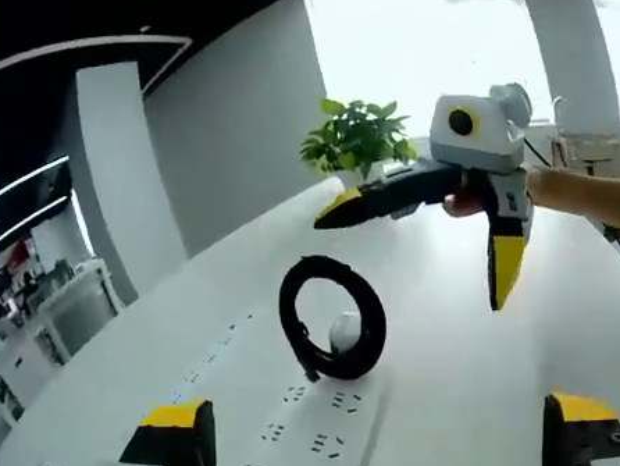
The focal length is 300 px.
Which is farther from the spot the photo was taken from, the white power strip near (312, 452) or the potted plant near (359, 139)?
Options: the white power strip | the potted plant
the potted plant
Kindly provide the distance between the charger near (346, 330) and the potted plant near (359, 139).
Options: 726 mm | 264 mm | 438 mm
726 mm
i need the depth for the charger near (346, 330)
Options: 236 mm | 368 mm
236 mm
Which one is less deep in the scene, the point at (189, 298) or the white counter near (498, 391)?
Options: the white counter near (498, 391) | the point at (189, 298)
the white counter near (498, 391)
